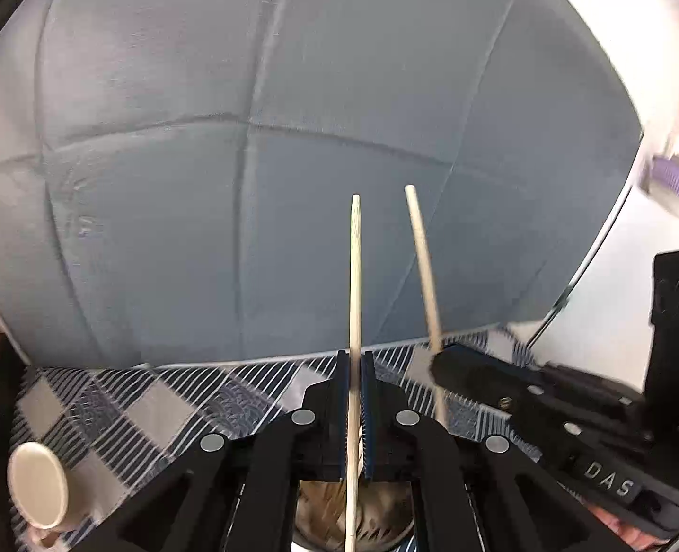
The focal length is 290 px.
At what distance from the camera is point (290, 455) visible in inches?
2.47

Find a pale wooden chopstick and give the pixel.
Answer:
(356, 264)

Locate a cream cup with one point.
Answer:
(39,485)

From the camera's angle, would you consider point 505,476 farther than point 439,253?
No

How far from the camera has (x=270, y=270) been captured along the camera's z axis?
276 mm

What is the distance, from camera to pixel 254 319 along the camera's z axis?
0.310 meters

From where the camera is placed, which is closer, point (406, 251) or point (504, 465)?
point (504, 465)

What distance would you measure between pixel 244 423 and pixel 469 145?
40.2 cm

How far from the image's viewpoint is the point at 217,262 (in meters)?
0.251

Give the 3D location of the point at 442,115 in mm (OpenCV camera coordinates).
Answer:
(90, -145, 223)

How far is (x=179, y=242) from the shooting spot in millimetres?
225

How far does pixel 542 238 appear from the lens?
1.304ft

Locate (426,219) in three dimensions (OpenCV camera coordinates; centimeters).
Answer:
(9.1, -6.0, 29.5)

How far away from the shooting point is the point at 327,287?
12.36 inches

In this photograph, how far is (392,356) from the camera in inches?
17.72

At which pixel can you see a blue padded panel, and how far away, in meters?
[259, 170], 0.212 meters

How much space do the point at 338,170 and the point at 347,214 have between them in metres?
0.044

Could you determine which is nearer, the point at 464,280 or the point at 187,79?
the point at 187,79

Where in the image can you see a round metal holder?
[382,515]

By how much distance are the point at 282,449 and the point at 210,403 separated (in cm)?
31.7

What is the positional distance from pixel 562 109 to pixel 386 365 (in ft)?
1.506
